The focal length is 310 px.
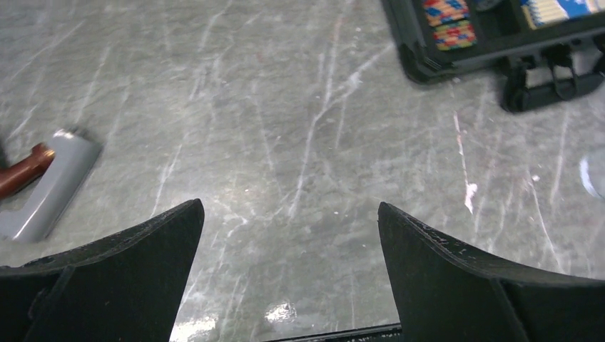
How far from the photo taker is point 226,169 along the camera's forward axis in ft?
1.040

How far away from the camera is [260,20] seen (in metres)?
0.341

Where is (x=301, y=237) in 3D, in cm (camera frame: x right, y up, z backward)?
(0.0, -6.6, -31.5)

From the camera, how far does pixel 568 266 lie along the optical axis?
33.6 cm

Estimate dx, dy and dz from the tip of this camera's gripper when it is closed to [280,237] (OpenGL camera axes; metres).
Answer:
(-0.015, -0.048, -0.164)

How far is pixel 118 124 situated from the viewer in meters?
0.313

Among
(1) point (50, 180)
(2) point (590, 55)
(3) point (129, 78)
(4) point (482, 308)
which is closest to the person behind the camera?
(4) point (482, 308)

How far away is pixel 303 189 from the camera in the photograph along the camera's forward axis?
0.321 m

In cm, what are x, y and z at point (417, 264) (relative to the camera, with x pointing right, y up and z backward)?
(3.8, -3.0, -9.9)

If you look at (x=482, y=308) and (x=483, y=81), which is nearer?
(x=482, y=308)

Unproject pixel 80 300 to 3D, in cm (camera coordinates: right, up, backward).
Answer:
(-4.9, -2.9, -6.8)

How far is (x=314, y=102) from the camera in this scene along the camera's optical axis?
335mm

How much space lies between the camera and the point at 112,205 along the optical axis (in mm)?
302

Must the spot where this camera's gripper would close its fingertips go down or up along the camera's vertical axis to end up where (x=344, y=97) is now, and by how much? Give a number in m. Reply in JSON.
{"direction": "up", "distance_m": 0.101}

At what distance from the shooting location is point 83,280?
2.70 inches

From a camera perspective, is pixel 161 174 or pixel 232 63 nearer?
pixel 161 174

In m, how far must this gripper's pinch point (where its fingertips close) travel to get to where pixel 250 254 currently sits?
0.177

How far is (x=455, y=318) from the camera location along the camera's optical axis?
0.075 m

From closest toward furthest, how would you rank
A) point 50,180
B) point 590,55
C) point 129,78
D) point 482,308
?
point 482,308, point 50,180, point 129,78, point 590,55

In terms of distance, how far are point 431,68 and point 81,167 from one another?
35.1 cm

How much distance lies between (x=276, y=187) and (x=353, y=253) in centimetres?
10.4

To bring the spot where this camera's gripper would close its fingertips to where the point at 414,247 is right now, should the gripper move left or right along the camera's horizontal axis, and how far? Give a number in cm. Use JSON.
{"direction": "right", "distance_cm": 4.3}

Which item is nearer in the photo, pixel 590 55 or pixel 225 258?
pixel 225 258

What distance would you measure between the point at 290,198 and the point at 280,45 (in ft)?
0.553

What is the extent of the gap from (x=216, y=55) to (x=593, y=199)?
45.5 centimetres

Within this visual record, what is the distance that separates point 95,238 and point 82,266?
0.904ft

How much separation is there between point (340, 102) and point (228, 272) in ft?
0.699
